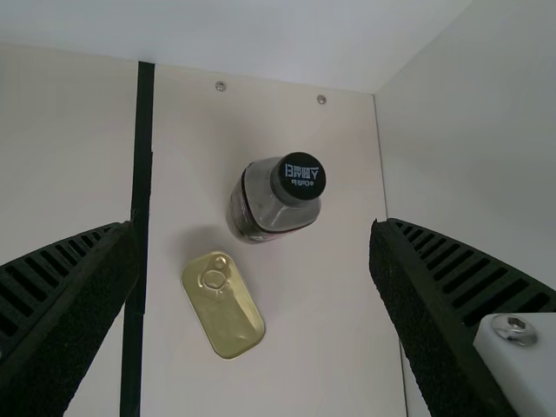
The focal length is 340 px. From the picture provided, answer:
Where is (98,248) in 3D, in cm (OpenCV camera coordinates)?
(-5.0, 1.1, 9.5)

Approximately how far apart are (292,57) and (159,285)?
0.308 metres

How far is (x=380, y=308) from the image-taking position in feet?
1.412

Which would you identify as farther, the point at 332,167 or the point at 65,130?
the point at 332,167

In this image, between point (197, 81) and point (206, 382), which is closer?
point (206, 382)

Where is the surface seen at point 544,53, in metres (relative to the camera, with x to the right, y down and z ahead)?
(0.215, -0.125, 0.274)

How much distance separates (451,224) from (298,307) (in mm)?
192

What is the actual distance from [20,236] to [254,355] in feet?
0.877

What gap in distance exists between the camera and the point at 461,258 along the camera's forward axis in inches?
3.44

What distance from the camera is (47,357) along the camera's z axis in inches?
2.61

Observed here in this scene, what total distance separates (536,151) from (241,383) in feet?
1.160

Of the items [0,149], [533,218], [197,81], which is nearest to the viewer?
[533,218]

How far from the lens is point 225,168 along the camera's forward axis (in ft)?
1.348

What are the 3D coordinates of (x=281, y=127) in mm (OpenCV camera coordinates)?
(3, -105, 446)

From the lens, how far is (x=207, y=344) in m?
0.360

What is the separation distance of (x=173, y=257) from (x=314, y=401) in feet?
0.736

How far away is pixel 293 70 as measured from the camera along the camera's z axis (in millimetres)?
443

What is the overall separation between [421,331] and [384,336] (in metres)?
0.384

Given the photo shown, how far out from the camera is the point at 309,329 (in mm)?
397

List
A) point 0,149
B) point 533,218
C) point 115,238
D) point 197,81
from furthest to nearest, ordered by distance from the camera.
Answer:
point 197,81, point 0,149, point 533,218, point 115,238

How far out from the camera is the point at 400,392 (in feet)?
1.352

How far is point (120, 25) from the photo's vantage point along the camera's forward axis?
13.91 inches

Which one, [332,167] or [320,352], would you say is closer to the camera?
[320,352]
